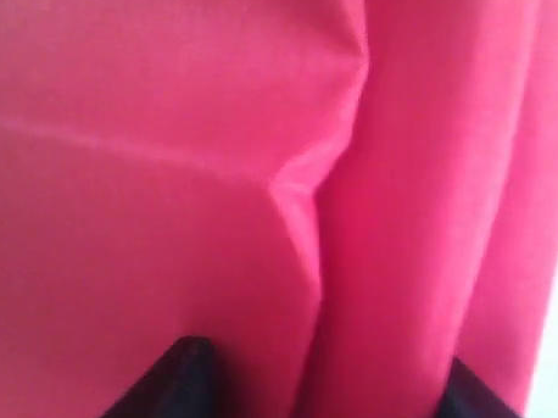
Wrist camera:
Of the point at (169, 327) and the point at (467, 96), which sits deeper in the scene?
The point at (169, 327).
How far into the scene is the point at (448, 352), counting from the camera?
10.5 centimetres.
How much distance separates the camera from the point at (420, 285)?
10.4 centimetres.
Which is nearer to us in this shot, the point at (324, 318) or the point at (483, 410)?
The point at (483, 410).
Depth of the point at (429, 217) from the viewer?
10.2 centimetres.
